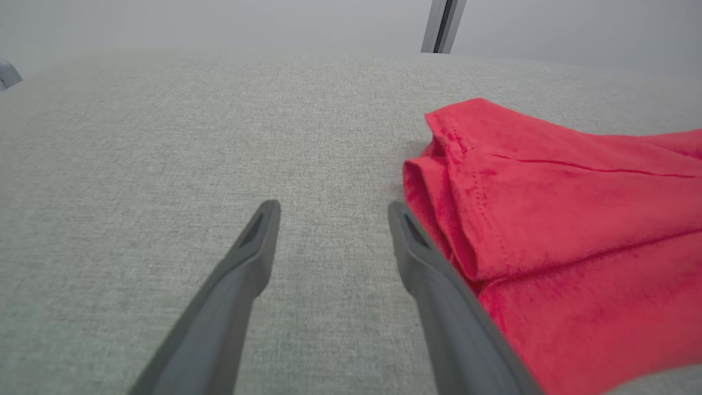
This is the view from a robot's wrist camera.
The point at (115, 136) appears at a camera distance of 0.188 meters.
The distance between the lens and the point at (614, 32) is 0.601 meters.
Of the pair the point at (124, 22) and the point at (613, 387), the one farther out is the point at (124, 22).
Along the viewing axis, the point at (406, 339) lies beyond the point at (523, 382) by 0.061 meters.
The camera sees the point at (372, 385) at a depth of 0.103 meters.
